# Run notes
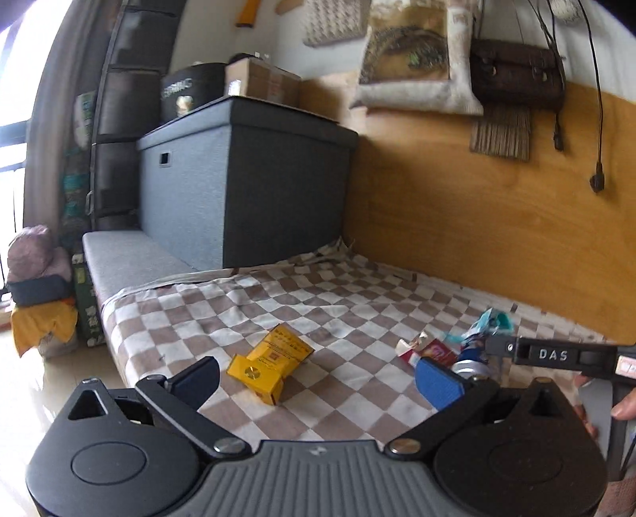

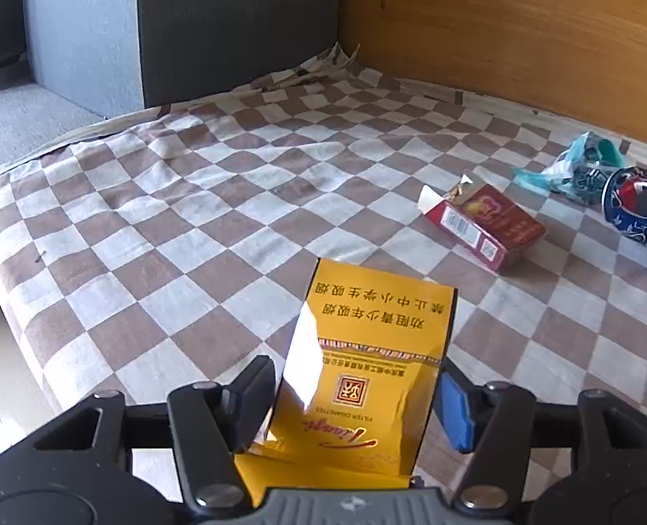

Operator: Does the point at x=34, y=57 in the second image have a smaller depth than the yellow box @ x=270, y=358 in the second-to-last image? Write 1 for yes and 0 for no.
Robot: 0
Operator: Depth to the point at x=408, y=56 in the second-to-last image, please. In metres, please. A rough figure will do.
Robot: 0.43 metres
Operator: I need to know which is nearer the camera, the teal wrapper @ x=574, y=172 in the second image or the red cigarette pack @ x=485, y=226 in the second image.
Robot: the red cigarette pack
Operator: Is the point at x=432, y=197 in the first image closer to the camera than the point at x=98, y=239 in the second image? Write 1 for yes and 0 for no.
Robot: 0
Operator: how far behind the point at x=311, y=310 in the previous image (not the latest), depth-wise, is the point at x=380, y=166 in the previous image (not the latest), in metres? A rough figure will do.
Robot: 0.19 metres
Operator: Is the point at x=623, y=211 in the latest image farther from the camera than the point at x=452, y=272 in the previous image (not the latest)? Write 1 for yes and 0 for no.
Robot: 0
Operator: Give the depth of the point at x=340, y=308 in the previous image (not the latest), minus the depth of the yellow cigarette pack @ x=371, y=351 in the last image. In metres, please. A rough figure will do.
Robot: 0.37 metres
